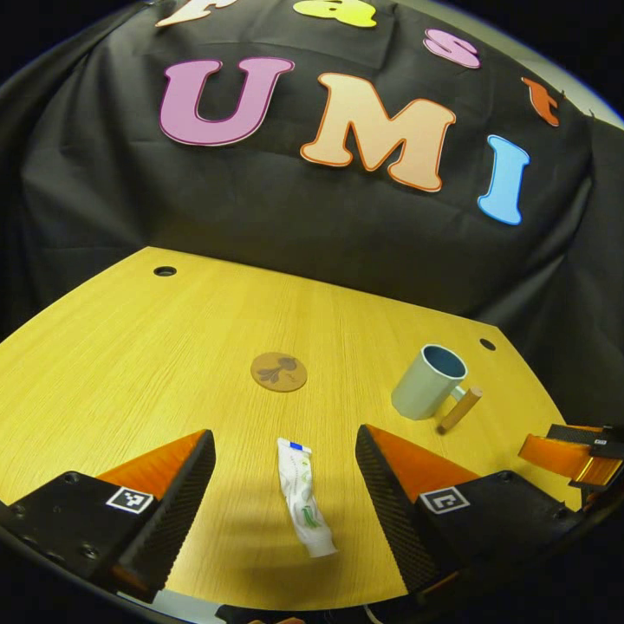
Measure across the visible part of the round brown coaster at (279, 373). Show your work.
Real size ≈ 7.9 cm
Edges: (251, 371), (305, 371)
Size in the image = 305 − 251 = 54 px
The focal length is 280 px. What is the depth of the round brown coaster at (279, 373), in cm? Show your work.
Distance from the camera = focal length × real size ÷ size in the image = 280 × 7.9 ÷ 54 = 41.0 cm
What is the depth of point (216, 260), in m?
0.707
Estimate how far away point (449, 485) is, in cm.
7.2
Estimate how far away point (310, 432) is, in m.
0.311
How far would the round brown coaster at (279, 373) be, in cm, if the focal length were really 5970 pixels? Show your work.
Distance from the camera = focal length × real size ÷ size in the image = 5970 × 7.9 ÷ 54 = 873.4 cm
